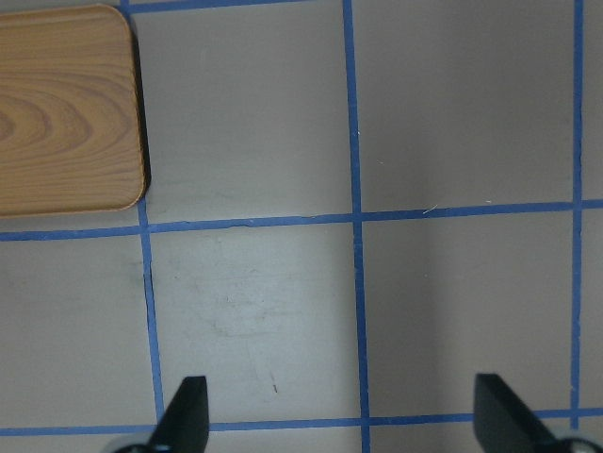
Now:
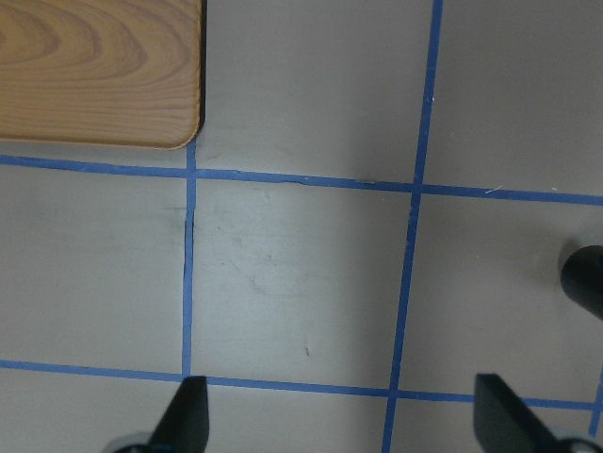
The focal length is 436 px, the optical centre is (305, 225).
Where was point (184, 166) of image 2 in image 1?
[137, 223]
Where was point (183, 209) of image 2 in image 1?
[140, 263]
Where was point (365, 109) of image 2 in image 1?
[296, 150]
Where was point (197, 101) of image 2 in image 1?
[140, 163]
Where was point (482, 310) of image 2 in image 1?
[440, 327]
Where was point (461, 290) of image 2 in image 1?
[415, 310]
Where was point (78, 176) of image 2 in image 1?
[42, 244]
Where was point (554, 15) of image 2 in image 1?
[458, 42]
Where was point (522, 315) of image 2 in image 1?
[480, 328]
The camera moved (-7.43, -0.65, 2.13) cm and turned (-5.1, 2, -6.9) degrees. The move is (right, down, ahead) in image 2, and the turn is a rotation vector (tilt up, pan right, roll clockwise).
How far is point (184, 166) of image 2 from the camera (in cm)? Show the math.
Same point in image 1: (137, 223)
Lens distortion: small
Without the rotation = (137, 223) rotated by (5.1, -2, 6.9) degrees = (122, 162)
Disparity in x = 122 − 184 = -62 px
Pixels from centre = 122 − 305 = -183 px
Depth = (focal length × move right − pixels from centre × move ahead) / disparity = (436 × (-7.43) − (-183) × 2.13) / (-62) = (-3239.48 − (-389.79)) / (-62) = -2849.69 / (-62) = 46.0 cm
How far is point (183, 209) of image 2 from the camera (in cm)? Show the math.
Same point in image 1: (140, 263)
Lens distortion: small
Without the rotation = (140, 263) rotated by (5.1, -2, 6.9) degrees = (122, 203)
Disparity in x = 122 − 183 = -61 px
Pixels from centre = 122 − 305 = -183 px
Depth = (focal length × move right − pixels from centre × move ahead) / disparity = (436 × (-7.43) − (-183) × 2.13) / (-61) = (-3239.48 − (-389.79)) / (-61) = -2849.69 / (-61) = 46.7 cm
